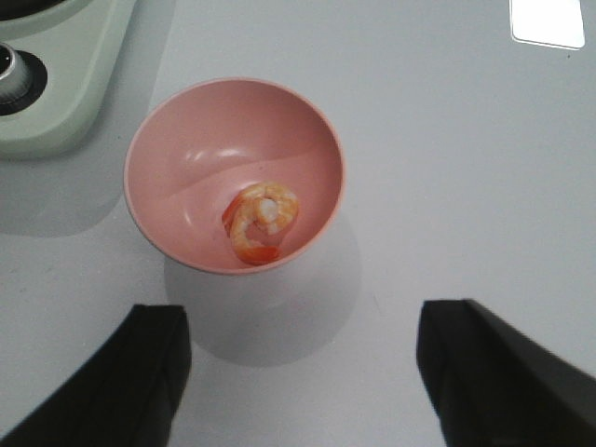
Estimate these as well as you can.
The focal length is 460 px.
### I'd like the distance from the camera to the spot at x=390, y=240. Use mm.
333

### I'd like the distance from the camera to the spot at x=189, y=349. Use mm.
118

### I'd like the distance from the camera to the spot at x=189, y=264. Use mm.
255

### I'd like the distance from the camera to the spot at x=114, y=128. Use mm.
359

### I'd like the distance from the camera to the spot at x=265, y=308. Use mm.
311

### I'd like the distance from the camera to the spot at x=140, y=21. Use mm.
399

